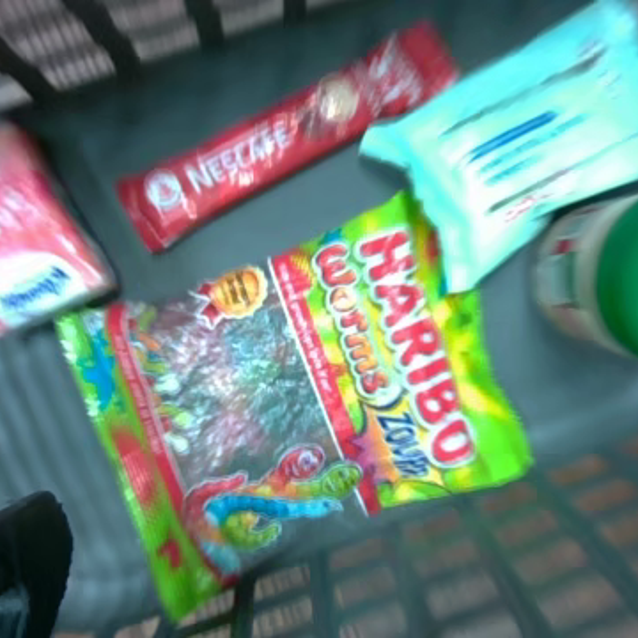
[request] is the red packet located at <176, 195> on the gripper's right side
Yes or no?
[reply] No.
[request] lateral delta fingertips to the teal plastic wipes packet located at <557, 124>
Answer in meters. Round it.
[reply] 0.08 m right.
[request] How far ahead, along the approach direction, is the teal plastic wipes packet located at <557, 124> from the gripper fingers in meters? Round it.
[reply] 0.19 m.
[request] What is the depth value of the red packet located at <176, 195> in meters? Round it.
[reply] 0.26 m.
